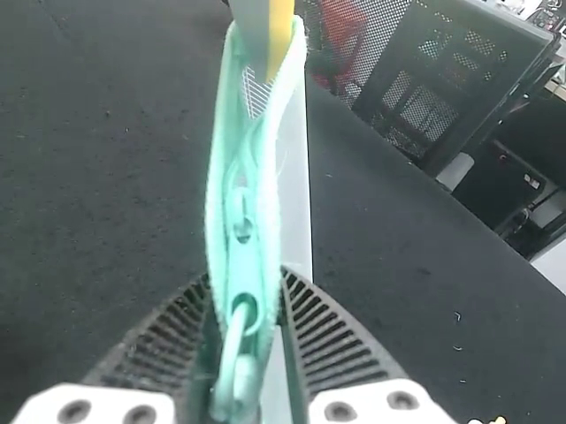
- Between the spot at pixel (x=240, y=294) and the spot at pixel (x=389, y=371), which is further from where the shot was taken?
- The spot at pixel (x=240, y=294)
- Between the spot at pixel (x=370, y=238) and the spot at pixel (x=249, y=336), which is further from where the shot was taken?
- The spot at pixel (x=370, y=238)
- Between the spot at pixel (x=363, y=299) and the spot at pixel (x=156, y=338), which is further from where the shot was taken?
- The spot at pixel (x=363, y=299)
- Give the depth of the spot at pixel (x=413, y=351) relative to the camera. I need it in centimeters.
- 30.5 cm
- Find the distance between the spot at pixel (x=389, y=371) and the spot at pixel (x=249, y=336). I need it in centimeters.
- 3.6 cm
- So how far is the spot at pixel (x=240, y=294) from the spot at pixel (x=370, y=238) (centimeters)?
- 27.7 cm
